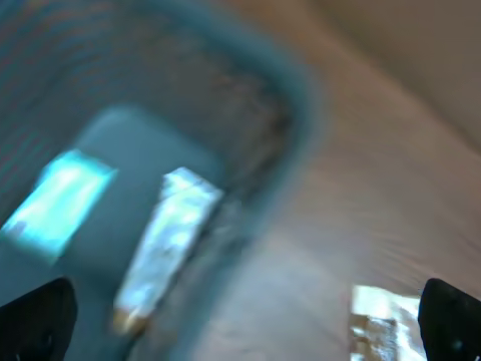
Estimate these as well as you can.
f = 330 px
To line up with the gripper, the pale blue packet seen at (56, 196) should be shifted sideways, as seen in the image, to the right.
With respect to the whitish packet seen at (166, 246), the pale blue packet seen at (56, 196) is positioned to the left in the frame.
